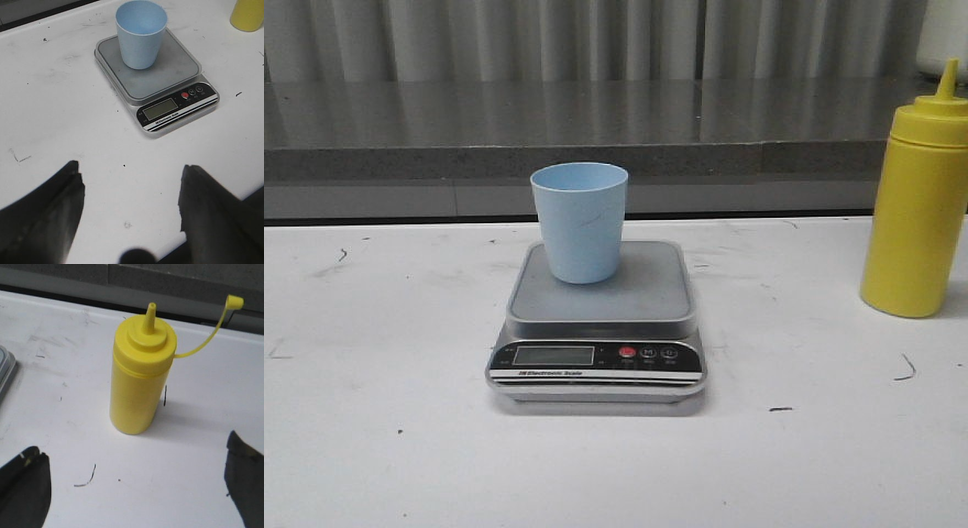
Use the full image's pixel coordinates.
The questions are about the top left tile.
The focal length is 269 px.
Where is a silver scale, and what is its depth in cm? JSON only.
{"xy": [175, 83], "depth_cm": 43.6}
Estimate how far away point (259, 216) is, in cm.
7.9
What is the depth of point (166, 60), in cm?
45.9
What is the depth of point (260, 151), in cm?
41.7
